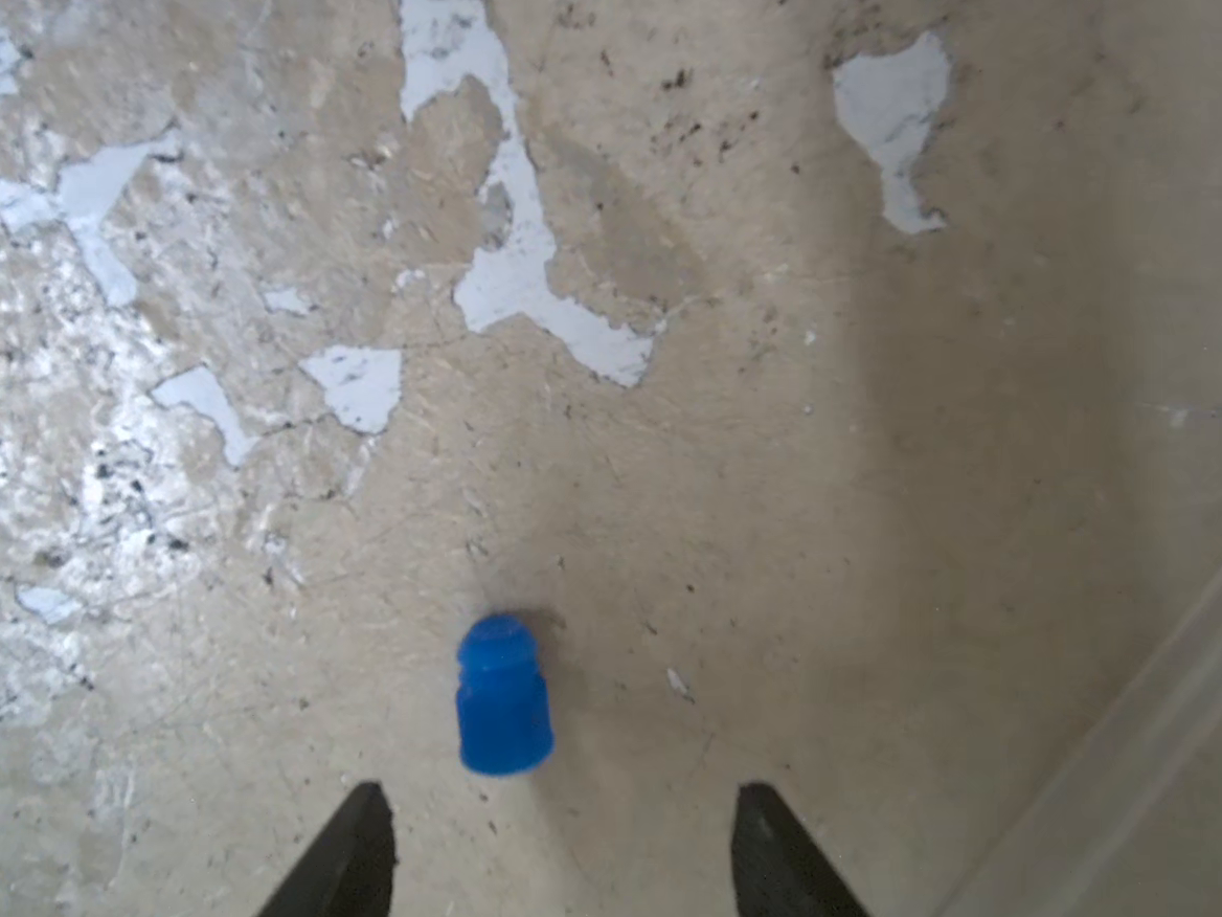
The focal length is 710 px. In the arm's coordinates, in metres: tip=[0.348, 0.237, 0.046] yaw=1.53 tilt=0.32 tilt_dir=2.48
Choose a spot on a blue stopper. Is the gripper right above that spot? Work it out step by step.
Blue stopper: at (505, 699)
Spot straight below the gripper: (541, 729)
Offset right in the picture ≈ -0.005 m
Offset up in the picture ≈ 0.005 m
Picture right, in the arm's axes = (cos(yaw), sin(yaw)) = (cos(1.53), sin(1.53)) = (0.041, 0.999)
Picture up, in the arm's axes = (-sin(yaw), cos(yaw)) = (-0.999, 0.041)
Move = offset right * picture right + offset up * picture up = -0.005 * (0.041, 0.999) + 0.005 * (-0.999, 0.041) = (-0.005, -0.005) m
New position = tip + move = (0.348, 0.237) + (-0.005, -0.005) = (0.343, 0.232) m
Length of the move = sqrt((-0.005)^2 + (-0.005)^2) = 0.007 m
Lined up (within 0.02 m)? 0.007 < 0.02, so yes
